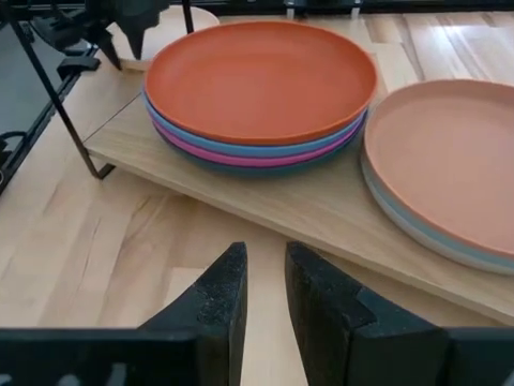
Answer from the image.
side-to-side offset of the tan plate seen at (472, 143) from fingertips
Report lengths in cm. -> right: 20 centimetres
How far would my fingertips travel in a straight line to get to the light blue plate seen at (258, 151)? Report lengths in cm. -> 15 centimetres
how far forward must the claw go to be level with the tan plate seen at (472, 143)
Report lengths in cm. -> 21 centimetres
